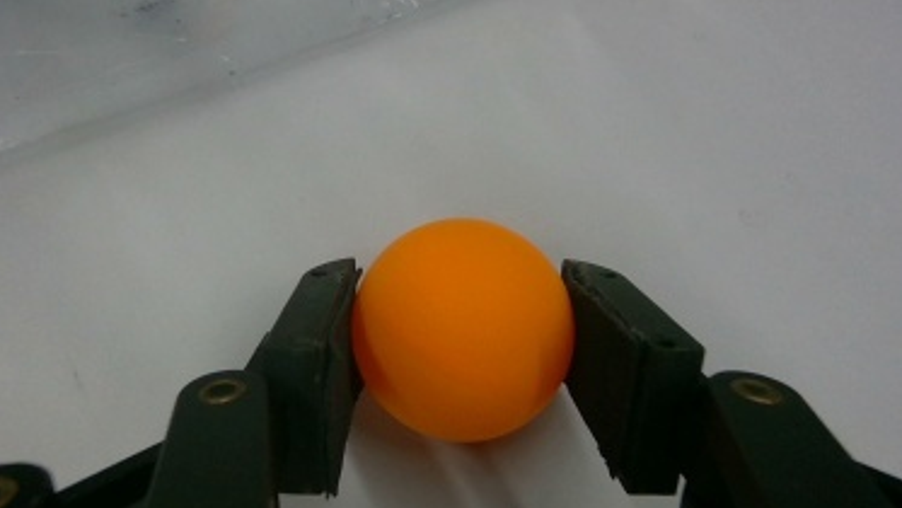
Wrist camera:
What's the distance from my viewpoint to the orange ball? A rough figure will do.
About 7 centimeters from the camera.
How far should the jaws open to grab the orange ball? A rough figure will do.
3 centimeters
